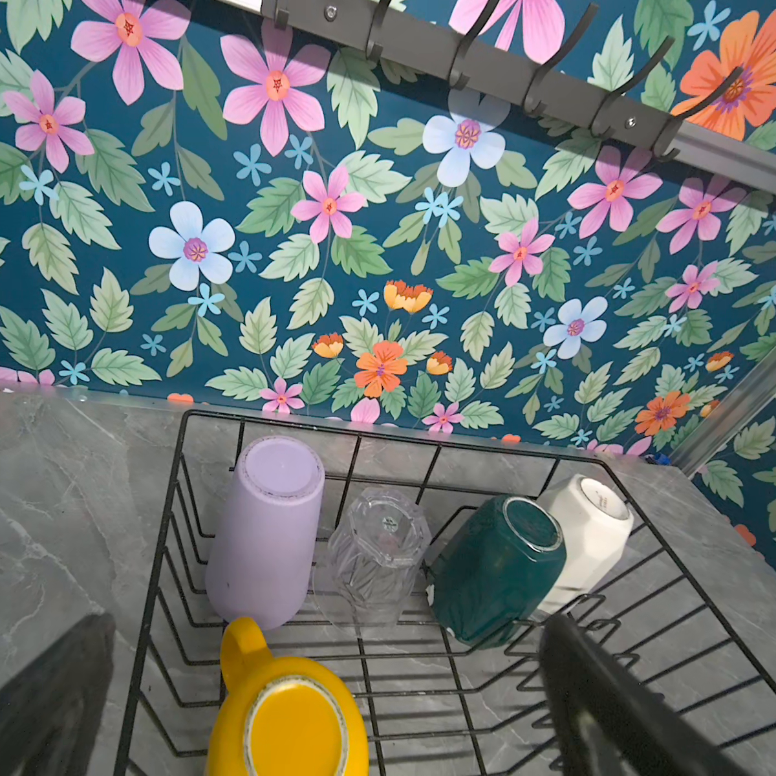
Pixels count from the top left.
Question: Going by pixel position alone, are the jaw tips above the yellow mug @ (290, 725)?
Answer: Yes.

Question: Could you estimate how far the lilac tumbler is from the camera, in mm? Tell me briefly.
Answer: The depth is 301 millimeters.

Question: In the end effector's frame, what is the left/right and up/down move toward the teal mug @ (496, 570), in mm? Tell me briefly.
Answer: It's 131 millimeters to the right and 171 millimeters down.

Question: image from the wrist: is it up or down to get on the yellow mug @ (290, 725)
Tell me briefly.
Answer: Down, in the camera frame.

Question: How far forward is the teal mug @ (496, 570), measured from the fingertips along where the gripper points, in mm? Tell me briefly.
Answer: The teal mug @ (496, 570) is 174 millimeters ahead.

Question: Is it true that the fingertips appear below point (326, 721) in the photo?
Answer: No.

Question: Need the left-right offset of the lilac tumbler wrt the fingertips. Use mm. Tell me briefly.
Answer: About 44 millimeters to the left, I think.

